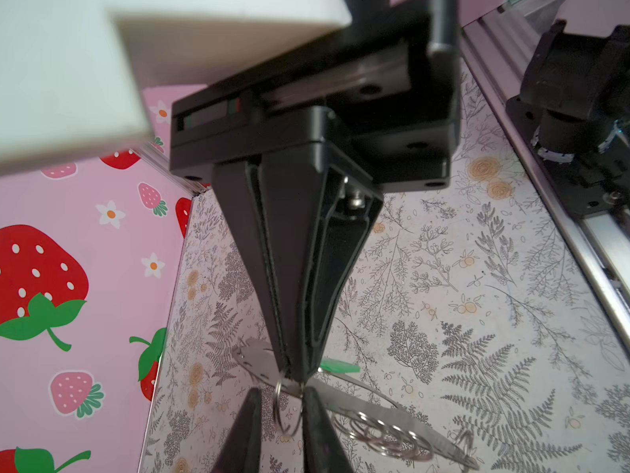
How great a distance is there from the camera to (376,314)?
399mm

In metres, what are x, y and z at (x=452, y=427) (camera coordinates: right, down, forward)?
(0.151, 0.200, 0.310)

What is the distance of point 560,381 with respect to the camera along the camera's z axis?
11.59 inches

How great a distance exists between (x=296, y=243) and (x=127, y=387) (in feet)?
2.122

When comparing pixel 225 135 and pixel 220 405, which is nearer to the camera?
pixel 225 135

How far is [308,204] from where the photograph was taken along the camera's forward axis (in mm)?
77

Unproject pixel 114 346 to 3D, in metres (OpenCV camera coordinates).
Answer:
(-0.423, 0.217, 0.503)

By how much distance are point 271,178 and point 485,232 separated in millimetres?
387

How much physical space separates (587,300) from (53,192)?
83.9 centimetres

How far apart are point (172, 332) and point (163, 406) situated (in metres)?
0.144

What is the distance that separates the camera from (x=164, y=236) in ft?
2.248

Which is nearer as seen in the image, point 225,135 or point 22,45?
point 22,45

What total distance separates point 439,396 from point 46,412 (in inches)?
23.96

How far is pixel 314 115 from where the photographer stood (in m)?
0.073

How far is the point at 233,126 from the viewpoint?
86mm

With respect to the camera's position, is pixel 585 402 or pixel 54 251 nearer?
pixel 585 402

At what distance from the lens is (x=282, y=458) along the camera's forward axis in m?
0.365

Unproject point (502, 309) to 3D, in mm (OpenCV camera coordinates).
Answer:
(217, 82, 341)

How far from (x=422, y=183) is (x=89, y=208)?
68.7cm

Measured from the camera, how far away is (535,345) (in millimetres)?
315

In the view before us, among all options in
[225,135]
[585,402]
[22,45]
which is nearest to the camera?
[22,45]

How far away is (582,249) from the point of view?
13.24 inches

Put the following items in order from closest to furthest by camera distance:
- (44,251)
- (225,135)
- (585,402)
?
(225,135) < (585,402) < (44,251)
